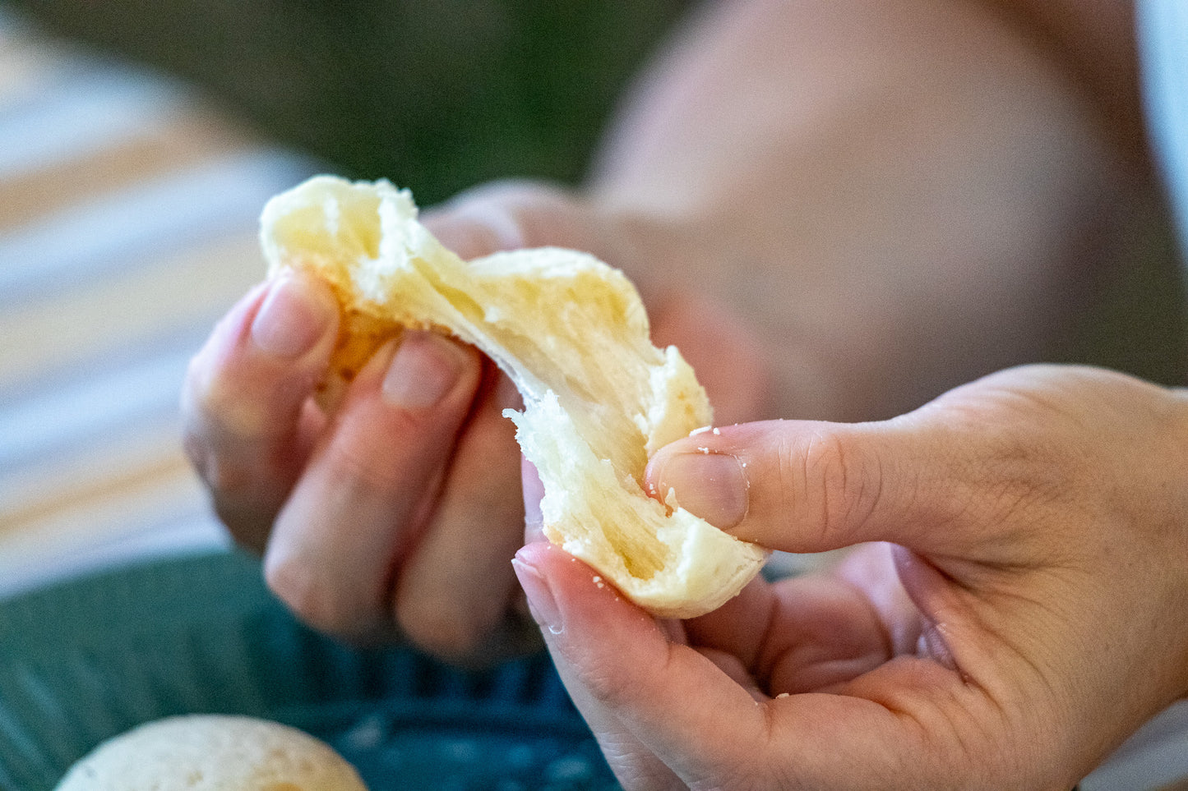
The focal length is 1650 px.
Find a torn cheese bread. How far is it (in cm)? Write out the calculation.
Location: (547, 365)
Endpoints: (312, 180), (753, 575)
Apparent size = sqrt((753 - 312)**2 + (575 - 180)**2) = 592 px
Real size ~ 10.5 cm
Distance from the camera = focal length * real size / apparent size = 1650 * 10.5 / 592 = 29.3 cm
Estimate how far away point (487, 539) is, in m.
0.342
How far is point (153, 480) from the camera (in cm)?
42.5
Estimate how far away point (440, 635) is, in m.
0.347
